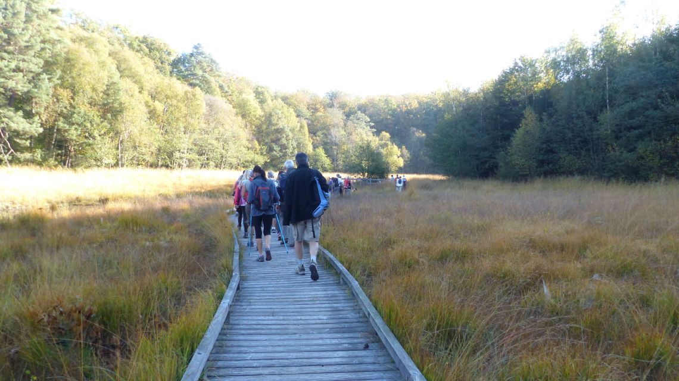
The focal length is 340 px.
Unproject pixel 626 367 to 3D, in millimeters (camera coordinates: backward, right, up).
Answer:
(-3123, 2650, -1628)

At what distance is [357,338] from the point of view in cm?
369

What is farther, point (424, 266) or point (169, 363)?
point (424, 266)

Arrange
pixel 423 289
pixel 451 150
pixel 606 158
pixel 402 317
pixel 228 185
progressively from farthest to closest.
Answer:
pixel 451 150, pixel 228 185, pixel 606 158, pixel 423 289, pixel 402 317

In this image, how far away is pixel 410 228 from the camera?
9094 millimetres

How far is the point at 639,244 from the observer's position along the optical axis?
6559 millimetres

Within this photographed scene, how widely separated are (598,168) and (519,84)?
39.0 ft

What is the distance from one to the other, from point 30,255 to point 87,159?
2817 cm

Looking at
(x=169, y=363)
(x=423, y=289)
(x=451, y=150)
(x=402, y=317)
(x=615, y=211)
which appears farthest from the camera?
(x=451, y=150)

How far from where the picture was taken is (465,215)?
1091 centimetres

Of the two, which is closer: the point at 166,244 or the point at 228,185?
the point at 166,244

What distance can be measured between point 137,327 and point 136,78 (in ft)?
139

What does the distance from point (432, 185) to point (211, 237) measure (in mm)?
24555

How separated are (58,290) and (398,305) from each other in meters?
4.37

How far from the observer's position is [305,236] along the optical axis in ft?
18.7

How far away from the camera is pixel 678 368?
3.09 m

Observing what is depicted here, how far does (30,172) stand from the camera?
20.0 meters

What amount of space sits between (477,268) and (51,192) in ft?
61.1

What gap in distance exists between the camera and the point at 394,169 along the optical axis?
56.4m

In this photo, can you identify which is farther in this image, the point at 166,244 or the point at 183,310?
the point at 166,244

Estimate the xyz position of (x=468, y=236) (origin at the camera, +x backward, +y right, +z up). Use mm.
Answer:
(-8055, 3066, -1098)

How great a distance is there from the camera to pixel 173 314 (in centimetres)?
401

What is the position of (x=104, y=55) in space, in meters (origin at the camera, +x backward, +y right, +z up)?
(-32.16, -22.31, 12.86)
